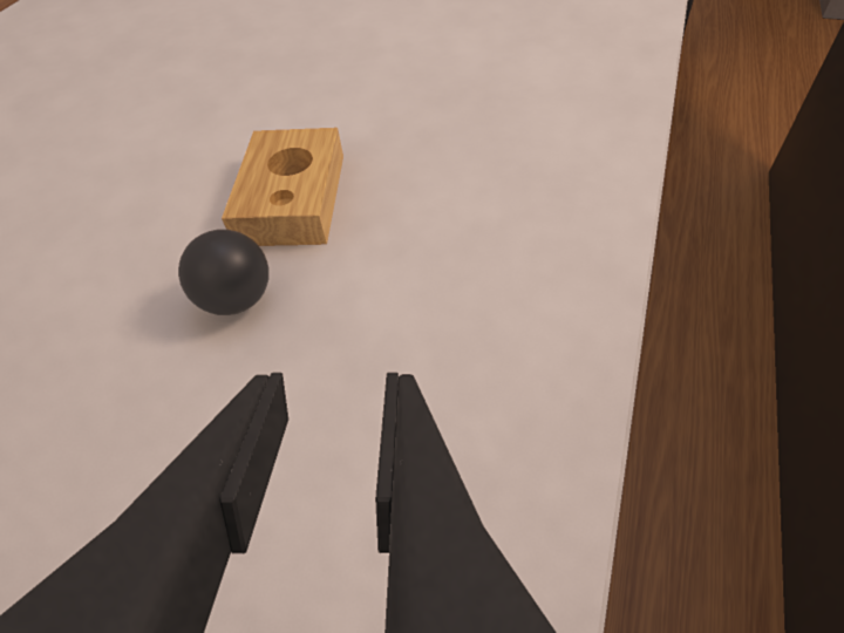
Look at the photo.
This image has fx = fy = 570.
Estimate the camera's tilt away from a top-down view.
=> 38 deg
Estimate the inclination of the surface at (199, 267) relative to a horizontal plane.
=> 37 deg
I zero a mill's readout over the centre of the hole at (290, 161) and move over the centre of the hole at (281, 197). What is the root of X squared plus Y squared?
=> 33 millimeters
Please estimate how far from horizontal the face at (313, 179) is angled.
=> 0 deg
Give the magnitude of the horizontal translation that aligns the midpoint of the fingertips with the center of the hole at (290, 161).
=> 231 millimeters
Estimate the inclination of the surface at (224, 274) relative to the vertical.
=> 39 deg
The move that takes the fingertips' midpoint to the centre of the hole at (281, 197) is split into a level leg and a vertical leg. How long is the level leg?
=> 200 millimeters
